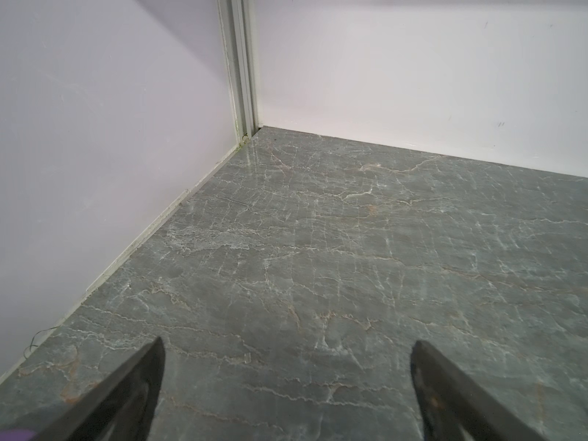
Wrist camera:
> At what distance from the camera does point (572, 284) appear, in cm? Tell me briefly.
About 23.1 cm from the camera.
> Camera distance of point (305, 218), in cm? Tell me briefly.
It's roughly 28.8 cm from the lens.
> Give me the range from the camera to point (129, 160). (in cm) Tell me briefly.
The depth is 28.0 cm.
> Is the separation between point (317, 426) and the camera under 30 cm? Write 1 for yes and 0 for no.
1
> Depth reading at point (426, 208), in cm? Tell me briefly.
It's about 29.9 cm away.
